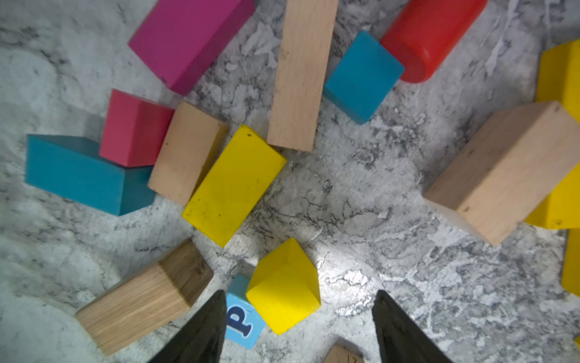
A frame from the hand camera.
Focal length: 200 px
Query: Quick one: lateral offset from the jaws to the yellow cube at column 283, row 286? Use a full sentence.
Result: The left/right gap between the gripper fingers and the yellow cube at column 283, row 286 measures 0.7 cm left.
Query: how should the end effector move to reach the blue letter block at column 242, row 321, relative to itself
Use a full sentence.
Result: Along the gripper's own axes, the blue letter block at column 242, row 321 is offset from the fingertips by 3.2 cm left, 3.2 cm down and 1.0 cm forward.
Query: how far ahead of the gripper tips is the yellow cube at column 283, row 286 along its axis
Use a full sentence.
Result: The fingertips would come level with the yellow cube at column 283, row 286 after a forward move of 0.7 cm.
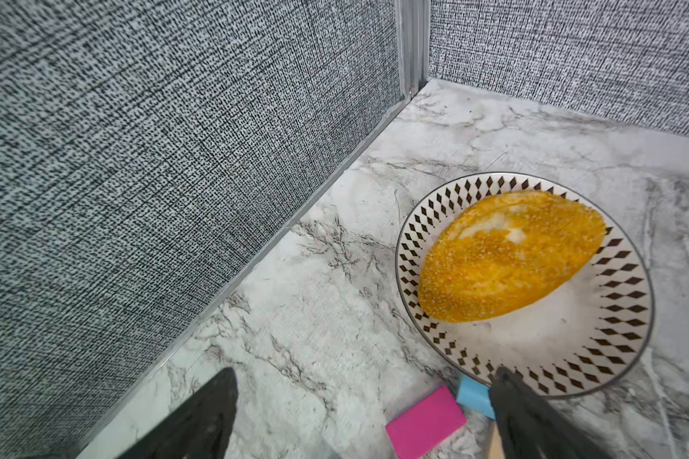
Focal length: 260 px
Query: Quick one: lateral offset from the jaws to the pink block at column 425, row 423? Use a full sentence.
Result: The left/right gap between the gripper fingers and the pink block at column 425, row 423 measures 5.2 cm right.
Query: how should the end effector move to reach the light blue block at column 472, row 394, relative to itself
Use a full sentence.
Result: Along the gripper's own axes, the light blue block at column 472, row 394 is offset from the fingertips by 8.7 cm right, 10.4 cm down and 6.1 cm forward.
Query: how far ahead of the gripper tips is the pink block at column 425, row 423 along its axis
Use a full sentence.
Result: The fingertips would come level with the pink block at column 425, row 423 after a forward move of 5.5 cm.
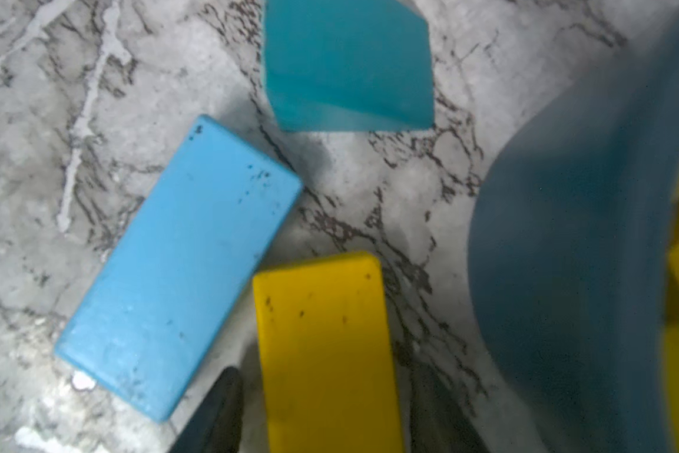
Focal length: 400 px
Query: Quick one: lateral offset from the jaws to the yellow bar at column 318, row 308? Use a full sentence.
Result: The left/right gap between the gripper fingers and the yellow bar at column 318, row 308 measures 0.3 cm left.
